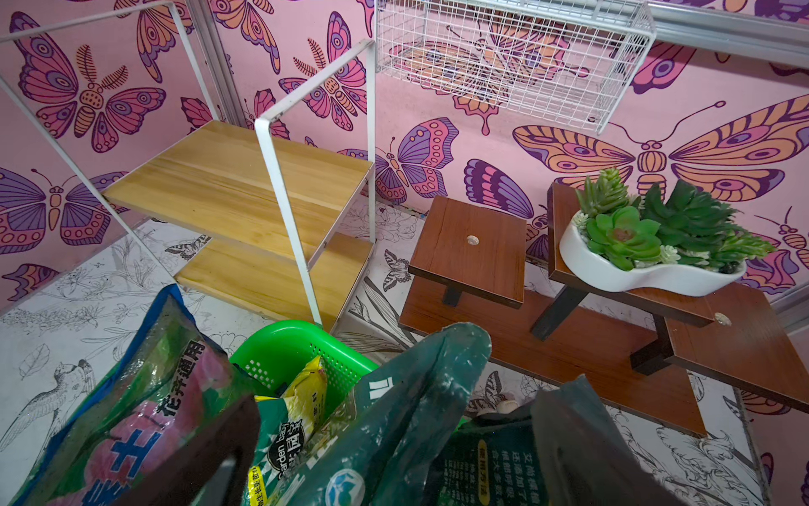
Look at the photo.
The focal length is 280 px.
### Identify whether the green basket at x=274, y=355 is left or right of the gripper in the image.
Left.

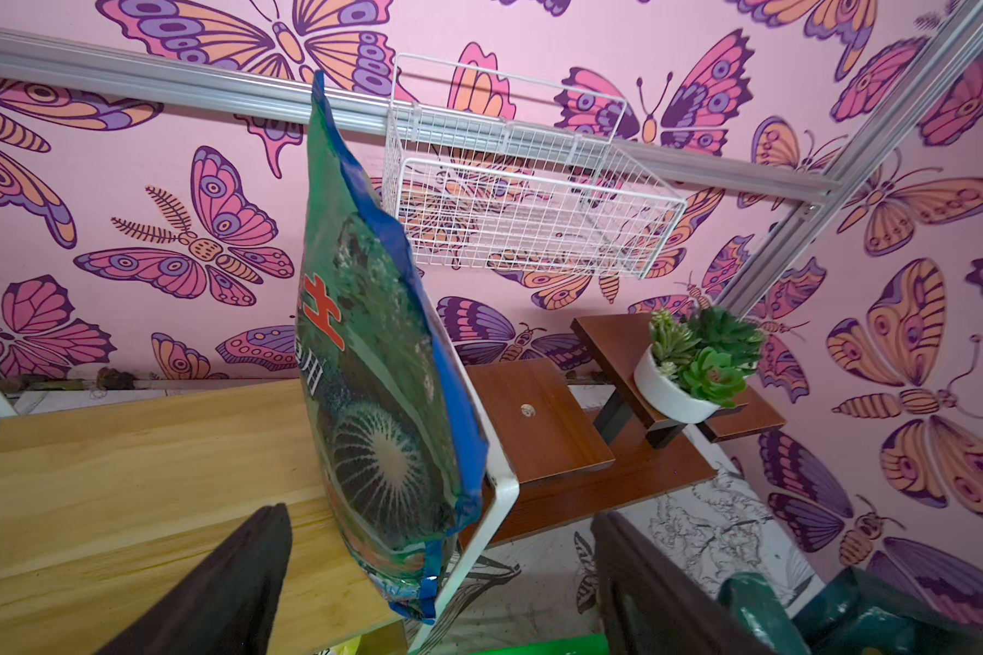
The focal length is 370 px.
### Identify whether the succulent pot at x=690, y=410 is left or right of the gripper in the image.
Right.

